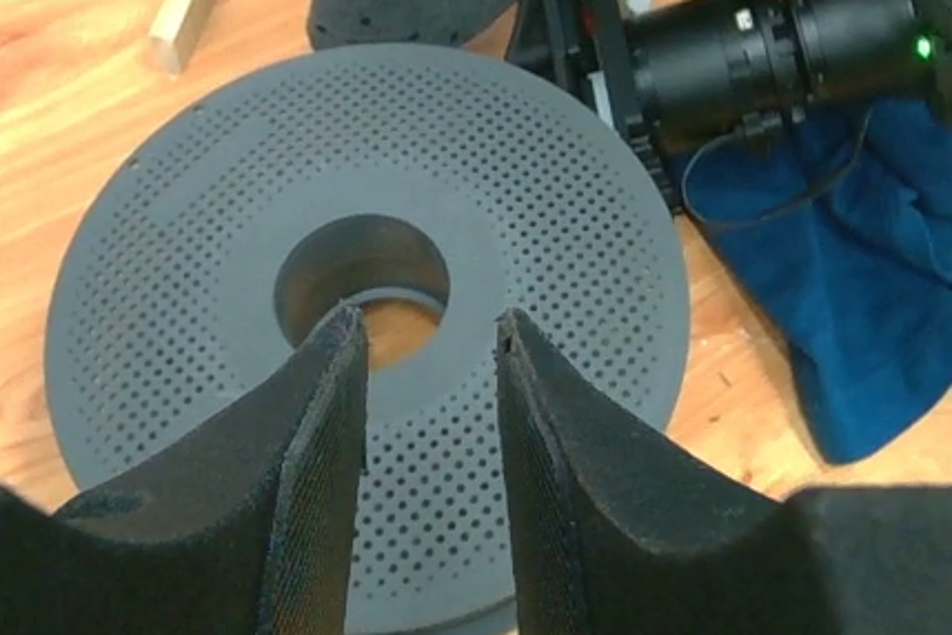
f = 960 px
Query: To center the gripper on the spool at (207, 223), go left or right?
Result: left
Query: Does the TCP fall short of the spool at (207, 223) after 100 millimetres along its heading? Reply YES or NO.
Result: NO
